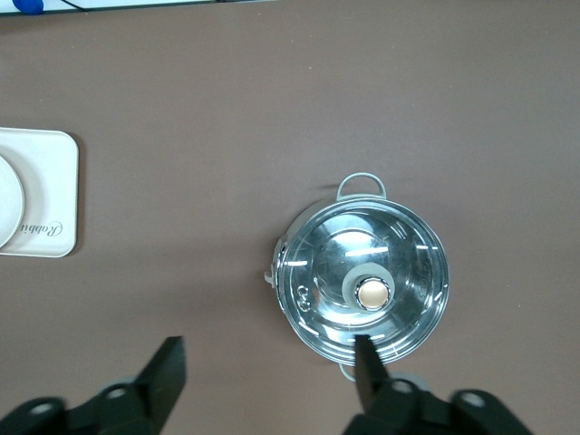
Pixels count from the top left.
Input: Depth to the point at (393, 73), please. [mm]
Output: 600
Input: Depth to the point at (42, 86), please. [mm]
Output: 599
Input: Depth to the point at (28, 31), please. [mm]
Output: 593
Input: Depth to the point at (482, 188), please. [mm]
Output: 613
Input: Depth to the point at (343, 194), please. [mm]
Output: 613
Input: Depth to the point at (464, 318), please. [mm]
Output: 627
